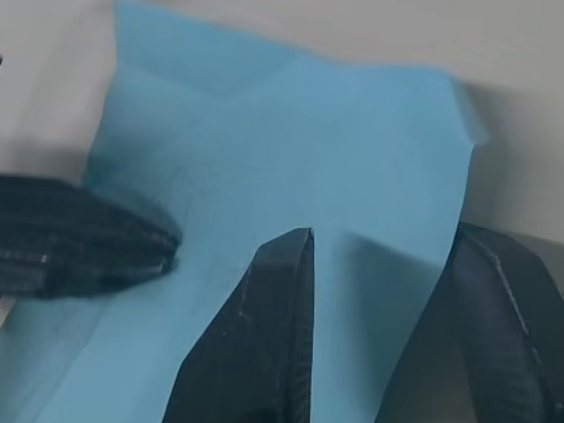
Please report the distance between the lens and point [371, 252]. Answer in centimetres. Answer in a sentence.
Point [371, 252] has a depth from the camera of 10.9 cm.

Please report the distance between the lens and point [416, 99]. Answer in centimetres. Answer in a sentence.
Point [416, 99] has a depth from the camera of 11.3 cm.

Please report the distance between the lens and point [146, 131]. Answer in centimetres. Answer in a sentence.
Point [146, 131] has a depth from the camera of 18.6 cm.

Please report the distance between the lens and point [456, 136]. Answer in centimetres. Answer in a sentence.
Point [456, 136] has a depth from the camera of 10.4 cm.

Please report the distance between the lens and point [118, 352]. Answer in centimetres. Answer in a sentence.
Point [118, 352] has a depth from the camera of 16.5 cm.

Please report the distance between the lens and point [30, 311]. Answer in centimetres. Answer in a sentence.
Point [30, 311] has a depth from the camera of 19.3 cm.

